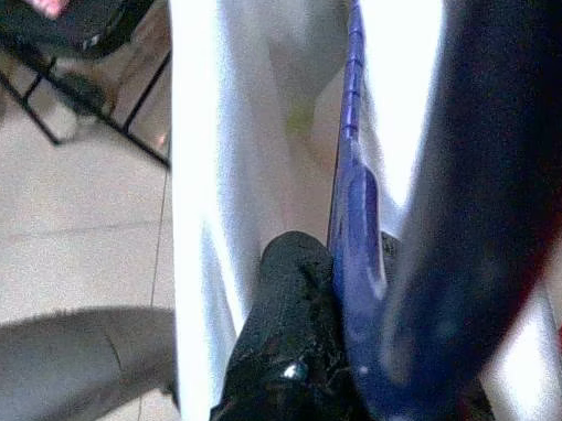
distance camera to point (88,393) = 13.5 in
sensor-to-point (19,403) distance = 11.7 in
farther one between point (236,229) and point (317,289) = point (236,229)
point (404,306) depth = 3.2 in
